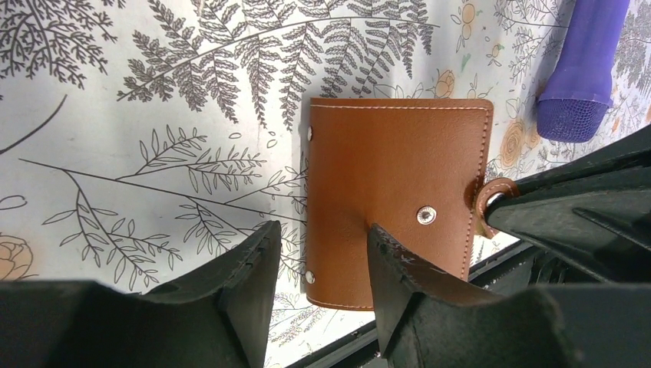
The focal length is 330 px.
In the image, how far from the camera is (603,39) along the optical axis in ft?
0.810

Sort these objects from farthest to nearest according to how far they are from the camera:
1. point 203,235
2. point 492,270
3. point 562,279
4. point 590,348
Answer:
1. point 562,279
2. point 492,270
3. point 203,235
4. point 590,348

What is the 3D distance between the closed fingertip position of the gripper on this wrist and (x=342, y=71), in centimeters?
7.4

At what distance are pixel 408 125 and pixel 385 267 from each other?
0.063 meters

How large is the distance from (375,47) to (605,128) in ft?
1.381

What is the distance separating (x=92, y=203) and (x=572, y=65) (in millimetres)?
323

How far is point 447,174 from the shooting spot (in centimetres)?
14.6

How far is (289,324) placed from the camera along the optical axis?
0.178m

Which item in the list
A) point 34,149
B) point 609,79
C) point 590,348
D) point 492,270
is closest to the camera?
point 590,348

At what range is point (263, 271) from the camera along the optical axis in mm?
114

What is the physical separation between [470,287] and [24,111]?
0.129 metres

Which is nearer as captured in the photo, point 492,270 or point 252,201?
point 252,201

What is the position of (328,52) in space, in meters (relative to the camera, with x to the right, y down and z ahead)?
(0.001, -0.060, 0.147)

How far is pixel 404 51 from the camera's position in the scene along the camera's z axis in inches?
6.85

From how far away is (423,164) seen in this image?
14.4 cm

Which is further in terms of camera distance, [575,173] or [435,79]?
[435,79]

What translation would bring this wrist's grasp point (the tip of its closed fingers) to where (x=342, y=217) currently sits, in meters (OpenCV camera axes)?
(0.009, -0.005, 0.004)

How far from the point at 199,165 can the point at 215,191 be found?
0.042 feet

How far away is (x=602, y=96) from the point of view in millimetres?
245

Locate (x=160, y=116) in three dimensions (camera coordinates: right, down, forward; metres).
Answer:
(-0.058, -0.025, 0.114)

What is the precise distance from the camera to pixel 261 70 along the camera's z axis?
0.131 metres

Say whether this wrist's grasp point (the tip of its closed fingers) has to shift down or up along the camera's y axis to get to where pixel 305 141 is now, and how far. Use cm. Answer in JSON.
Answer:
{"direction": "up", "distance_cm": 4.0}

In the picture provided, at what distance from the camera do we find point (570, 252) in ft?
0.497

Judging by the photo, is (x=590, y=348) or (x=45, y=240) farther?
(x=45, y=240)

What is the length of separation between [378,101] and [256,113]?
51 mm

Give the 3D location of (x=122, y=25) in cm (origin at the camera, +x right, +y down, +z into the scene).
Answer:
(-6.3, -5.0, 10.1)

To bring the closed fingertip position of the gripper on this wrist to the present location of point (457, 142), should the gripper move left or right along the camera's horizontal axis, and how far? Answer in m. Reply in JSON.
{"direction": "right", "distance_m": 0.059}
